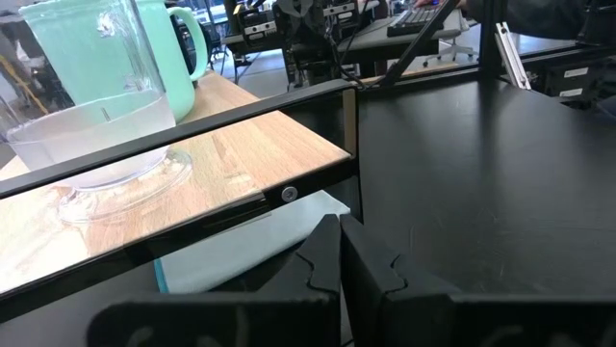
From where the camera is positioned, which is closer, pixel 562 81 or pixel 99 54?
pixel 99 54

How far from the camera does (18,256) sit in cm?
11.9

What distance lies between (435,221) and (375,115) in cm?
31.1

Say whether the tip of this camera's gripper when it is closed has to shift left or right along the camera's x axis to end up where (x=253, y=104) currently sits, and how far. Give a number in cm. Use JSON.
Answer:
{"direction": "left", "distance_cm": 3.1}

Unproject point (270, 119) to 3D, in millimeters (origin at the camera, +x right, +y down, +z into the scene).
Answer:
(-25, -37, 197)

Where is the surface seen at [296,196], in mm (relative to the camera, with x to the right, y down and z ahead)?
(-6, 9, 139)

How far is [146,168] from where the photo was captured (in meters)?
0.153

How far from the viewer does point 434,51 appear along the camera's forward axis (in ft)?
2.971

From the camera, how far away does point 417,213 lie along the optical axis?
31.9 cm

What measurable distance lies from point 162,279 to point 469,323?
310 millimetres

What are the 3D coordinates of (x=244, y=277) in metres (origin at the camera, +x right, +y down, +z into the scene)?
(-0.060, 0.092, 0.286)

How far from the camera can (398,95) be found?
2.097 ft

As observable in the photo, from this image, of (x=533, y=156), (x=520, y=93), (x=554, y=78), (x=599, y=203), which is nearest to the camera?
(x=599, y=203)

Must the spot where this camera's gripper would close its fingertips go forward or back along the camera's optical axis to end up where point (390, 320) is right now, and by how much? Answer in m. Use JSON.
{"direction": "back", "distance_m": 0.053}

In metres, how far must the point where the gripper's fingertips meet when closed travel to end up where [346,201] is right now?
0.252

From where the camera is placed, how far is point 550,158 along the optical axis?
0.358 meters

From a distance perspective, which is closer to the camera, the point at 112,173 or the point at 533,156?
the point at 112,173

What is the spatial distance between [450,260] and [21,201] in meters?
0.289

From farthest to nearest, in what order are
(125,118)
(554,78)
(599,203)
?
1. (554,78)
2. (599,203)
3. (125,118)

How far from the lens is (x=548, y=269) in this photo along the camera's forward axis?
236mm

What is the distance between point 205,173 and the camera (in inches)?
5.92

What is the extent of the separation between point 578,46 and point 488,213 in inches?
24.43

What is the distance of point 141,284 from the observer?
0.299 meters

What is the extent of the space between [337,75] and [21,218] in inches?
25.70

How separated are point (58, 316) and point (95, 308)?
0.114 ft

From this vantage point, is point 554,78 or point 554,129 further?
point 554,78

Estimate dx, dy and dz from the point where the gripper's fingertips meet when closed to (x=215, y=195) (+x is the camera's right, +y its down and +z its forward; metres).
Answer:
(-0.051, -0.011, 0.025)
